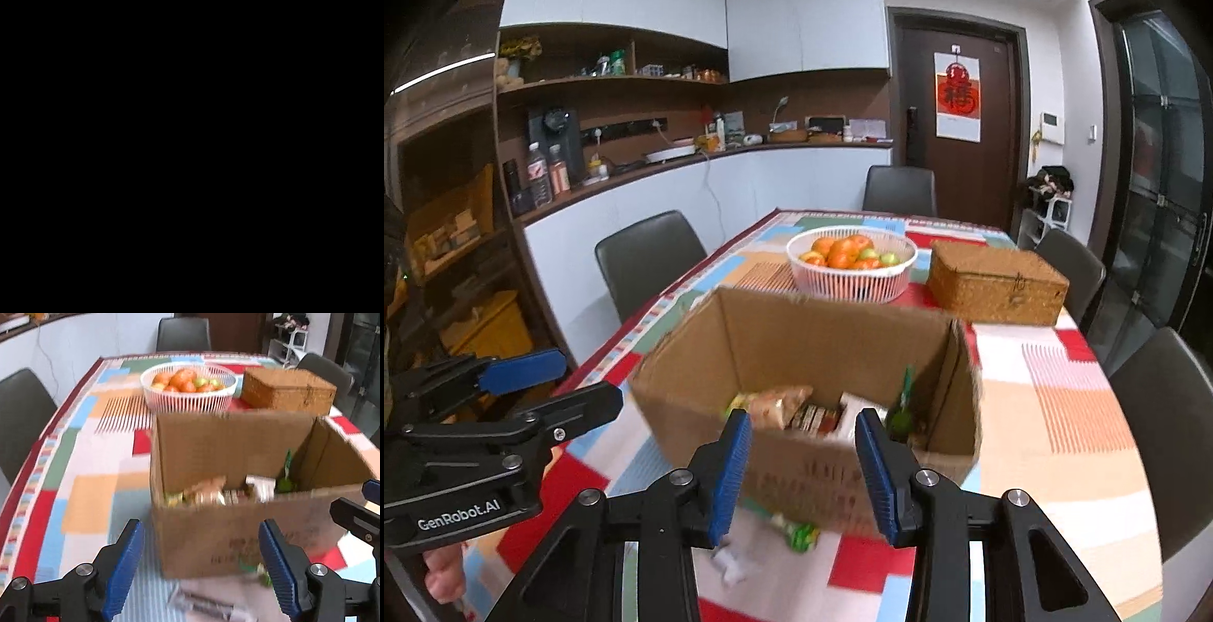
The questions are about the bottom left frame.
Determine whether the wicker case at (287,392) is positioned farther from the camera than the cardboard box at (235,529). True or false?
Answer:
True
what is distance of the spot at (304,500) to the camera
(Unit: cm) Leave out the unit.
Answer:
18.3
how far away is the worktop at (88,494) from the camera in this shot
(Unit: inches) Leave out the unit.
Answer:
14.9
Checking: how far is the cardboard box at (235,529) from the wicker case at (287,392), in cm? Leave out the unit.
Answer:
45.5
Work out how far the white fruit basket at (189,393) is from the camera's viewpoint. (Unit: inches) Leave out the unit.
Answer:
21.0
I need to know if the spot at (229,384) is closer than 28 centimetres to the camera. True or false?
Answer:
False
